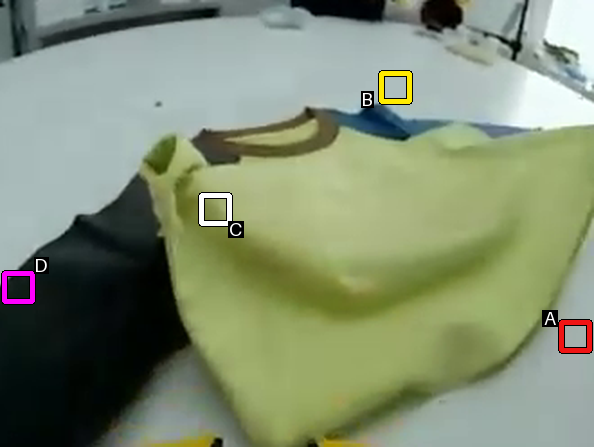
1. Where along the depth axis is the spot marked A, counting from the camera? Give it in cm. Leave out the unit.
18.7
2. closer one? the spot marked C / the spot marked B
spot marked C
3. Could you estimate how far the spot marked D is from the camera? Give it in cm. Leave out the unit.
16.0
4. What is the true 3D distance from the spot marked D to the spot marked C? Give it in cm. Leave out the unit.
11.9
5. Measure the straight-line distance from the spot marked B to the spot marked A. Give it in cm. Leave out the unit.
44.8
